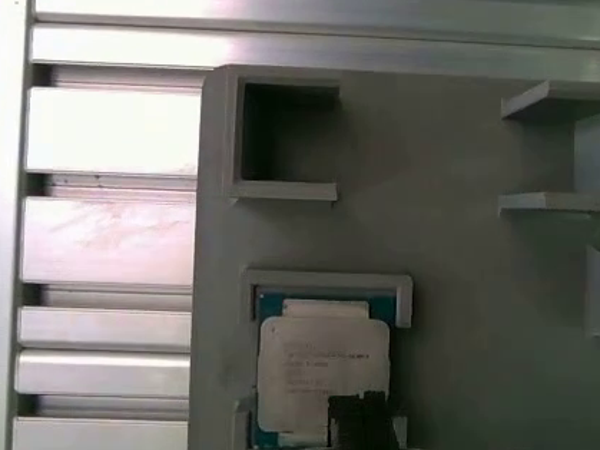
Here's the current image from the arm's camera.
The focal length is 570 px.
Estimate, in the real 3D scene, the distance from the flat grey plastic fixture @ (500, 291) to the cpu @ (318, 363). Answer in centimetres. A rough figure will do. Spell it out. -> seven centimetres
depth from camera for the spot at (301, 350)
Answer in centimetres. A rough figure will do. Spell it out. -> nineteen centimetres
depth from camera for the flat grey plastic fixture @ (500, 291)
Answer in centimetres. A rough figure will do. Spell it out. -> twenty centimetres
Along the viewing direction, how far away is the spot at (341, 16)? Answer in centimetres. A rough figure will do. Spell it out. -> twenty-one centimetres
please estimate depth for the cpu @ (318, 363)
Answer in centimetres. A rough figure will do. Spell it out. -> nineteen centimetres
